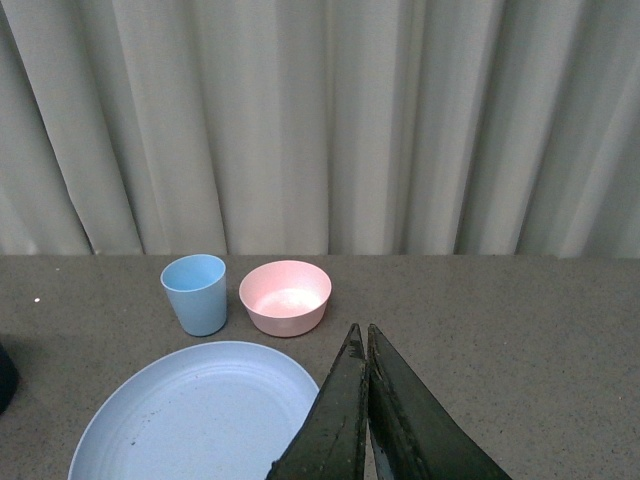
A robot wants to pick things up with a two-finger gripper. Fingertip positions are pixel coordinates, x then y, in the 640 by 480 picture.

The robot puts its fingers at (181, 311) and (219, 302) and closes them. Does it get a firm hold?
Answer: No

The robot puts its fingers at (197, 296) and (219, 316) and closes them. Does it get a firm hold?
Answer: Yes

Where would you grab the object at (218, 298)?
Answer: [[168, 316], [236, 294]]

